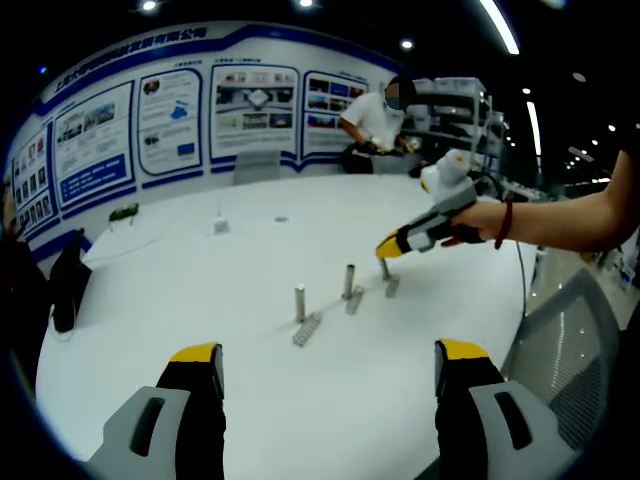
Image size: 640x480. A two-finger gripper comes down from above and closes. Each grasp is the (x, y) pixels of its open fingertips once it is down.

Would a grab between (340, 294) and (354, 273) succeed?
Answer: Yes

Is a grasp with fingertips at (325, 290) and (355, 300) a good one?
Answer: No

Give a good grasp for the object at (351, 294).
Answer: [[338, 287], [360, 283]]

